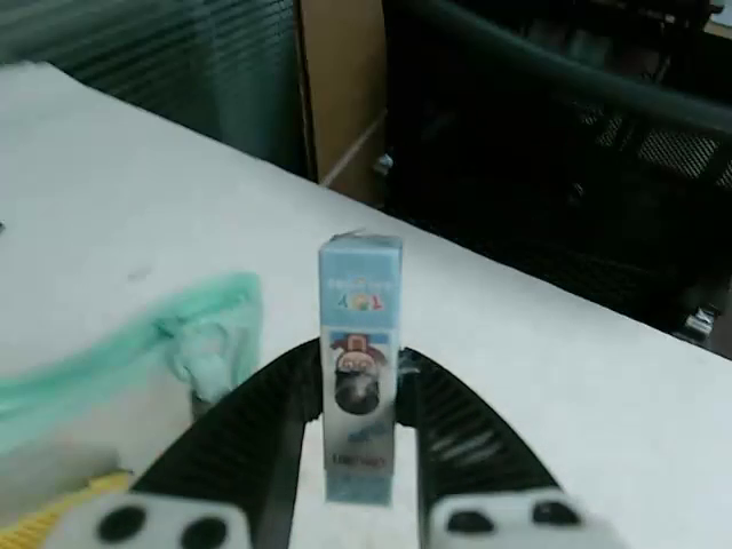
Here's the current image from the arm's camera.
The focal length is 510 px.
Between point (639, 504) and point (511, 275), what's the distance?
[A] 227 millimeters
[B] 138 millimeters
A

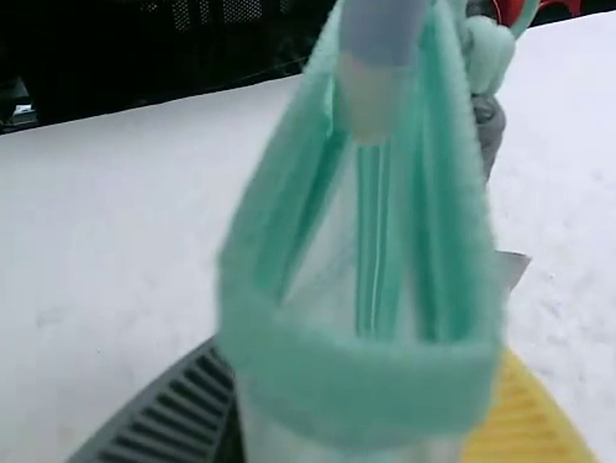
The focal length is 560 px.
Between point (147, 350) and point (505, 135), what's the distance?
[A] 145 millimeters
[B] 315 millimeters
B

